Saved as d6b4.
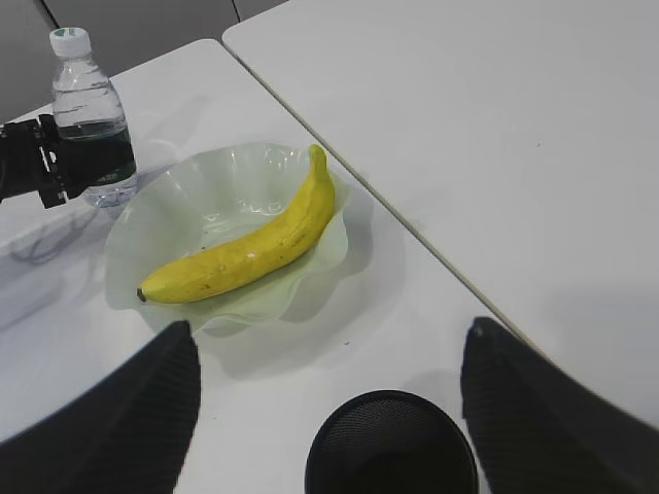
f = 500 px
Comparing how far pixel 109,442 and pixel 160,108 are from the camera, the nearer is pixel 109,442.
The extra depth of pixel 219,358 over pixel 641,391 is 7.1 cm.
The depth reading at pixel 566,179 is 49.7 cm.
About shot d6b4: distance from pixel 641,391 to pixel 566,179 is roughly 21.5 cm
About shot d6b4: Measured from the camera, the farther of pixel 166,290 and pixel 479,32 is pixel 479,32.
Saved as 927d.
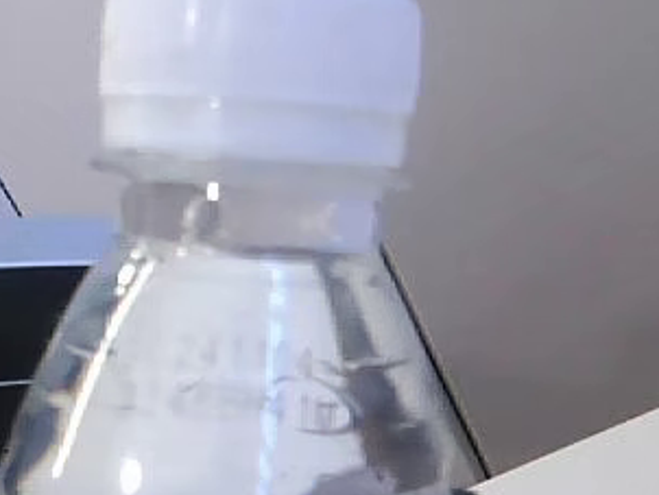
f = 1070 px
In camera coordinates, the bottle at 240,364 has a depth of 9.8 cm.
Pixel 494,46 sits 122.3 cm from the camera.
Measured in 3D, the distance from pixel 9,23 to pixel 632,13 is 69.2 cm.
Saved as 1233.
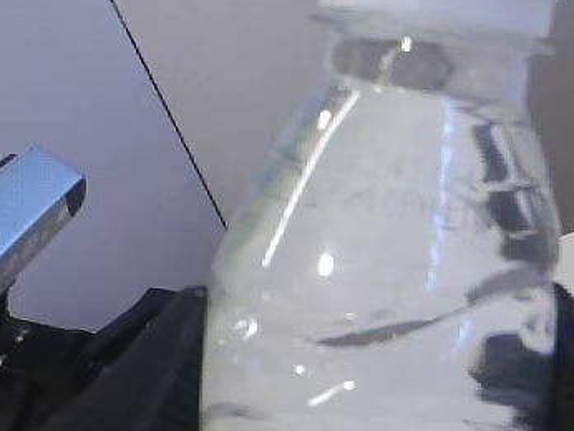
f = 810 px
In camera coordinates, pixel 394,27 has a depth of 9.8 cm.
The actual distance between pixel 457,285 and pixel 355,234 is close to 1.4 cm.
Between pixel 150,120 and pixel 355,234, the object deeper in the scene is pixel 150,120.
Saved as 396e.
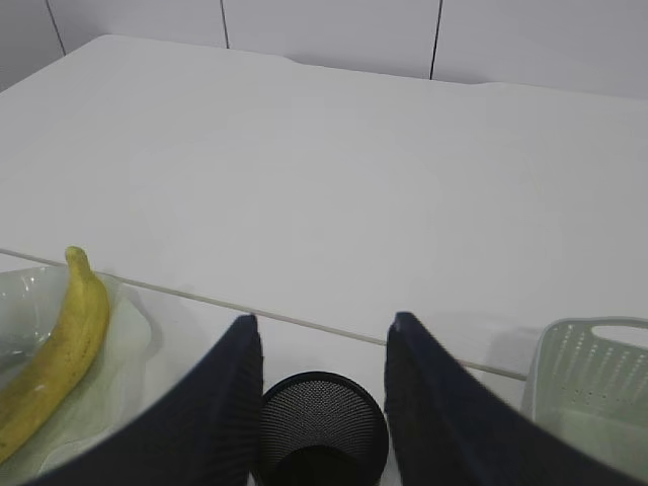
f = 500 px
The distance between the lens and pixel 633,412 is 39.7 cm.
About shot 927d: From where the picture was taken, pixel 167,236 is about 10.2 cm away.
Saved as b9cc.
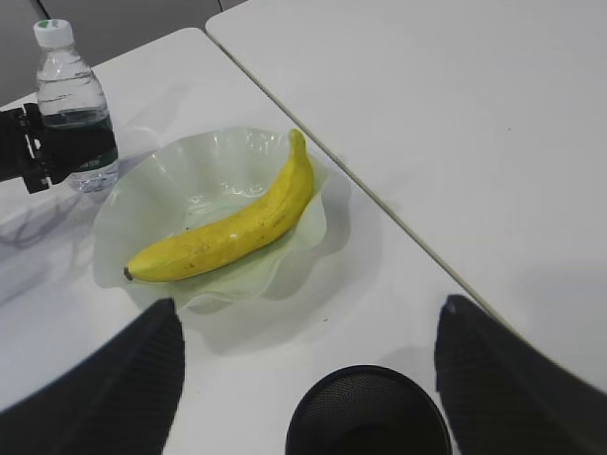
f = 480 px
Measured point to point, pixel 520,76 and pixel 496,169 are 16.1 cm apart.
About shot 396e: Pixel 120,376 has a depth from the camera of 43.2 cm.
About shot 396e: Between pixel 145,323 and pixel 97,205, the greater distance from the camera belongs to pixel 97,205.
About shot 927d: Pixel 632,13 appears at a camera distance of 124.5 cm.
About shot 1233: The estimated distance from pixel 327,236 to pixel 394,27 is 2.7 cm.
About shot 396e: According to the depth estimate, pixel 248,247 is 56.7 cm from the camera.
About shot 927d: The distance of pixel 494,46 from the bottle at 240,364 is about 116.4 cm.
